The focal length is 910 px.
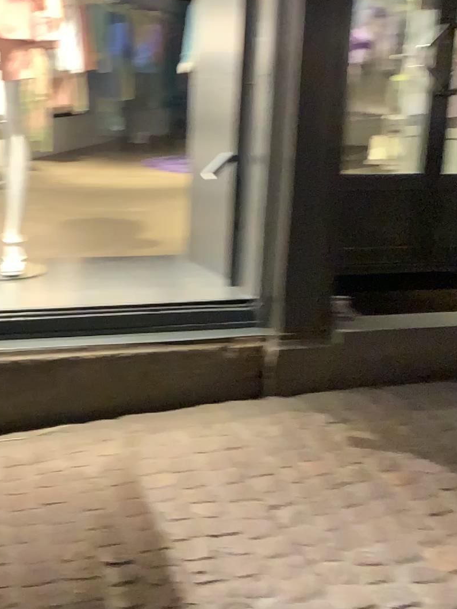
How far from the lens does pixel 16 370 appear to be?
3.23 meters

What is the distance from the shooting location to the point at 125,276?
419cm

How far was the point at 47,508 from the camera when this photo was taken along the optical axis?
2732 mm

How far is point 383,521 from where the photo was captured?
2.66m

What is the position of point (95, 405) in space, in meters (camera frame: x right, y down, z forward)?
(-0.50, 0.37, 3.39)

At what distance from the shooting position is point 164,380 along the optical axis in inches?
136

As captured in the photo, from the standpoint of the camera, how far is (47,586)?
2.34 m

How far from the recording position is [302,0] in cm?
342

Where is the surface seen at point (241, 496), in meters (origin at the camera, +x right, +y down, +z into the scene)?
(0.04, 0.58, 2.82)

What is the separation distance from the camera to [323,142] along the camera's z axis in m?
3.52

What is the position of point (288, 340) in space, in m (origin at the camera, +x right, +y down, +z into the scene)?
(0.24, 0.14, 3.64)

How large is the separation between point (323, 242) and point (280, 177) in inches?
12.2

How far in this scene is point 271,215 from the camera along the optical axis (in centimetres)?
360
